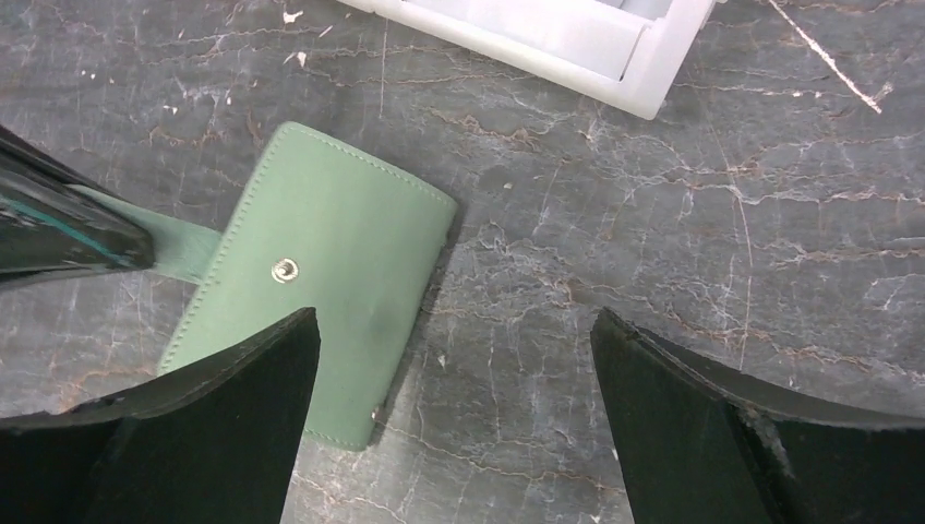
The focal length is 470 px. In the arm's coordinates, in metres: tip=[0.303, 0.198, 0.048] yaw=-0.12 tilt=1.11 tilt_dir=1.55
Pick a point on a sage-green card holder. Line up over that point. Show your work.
Sage-green card holder: at (332, 240)
Where the gripper would land: (474, 326)
Error right in the image ≈ -0.049 m
Error up in the image ≈ 0.030 m
Image right, in the arm's axes = (cos(yaw), sin(yaw)) = (cos(-0.12), sin(-0.12)) = (0.993, -0.120)
Image up, in the arm's axes = (-sin(yaw), cos(yaw)) = (0.120, 0.993)
Move = error right × image right + error up × image up = -0.049 × (0.993, -0.120) + 0.030 × (0.120, 0.993) = (-0.045, 0.036) m
New position = tip + move = (0.303, 0.198) + (-0.045, 0.036) = (0.258, 0.234) m
Distance to move = √((-0.045)² + 0.036²) = 0.058 m
Lined up already (within 0.02 m)? 0.058 ≥ 0.02, so no
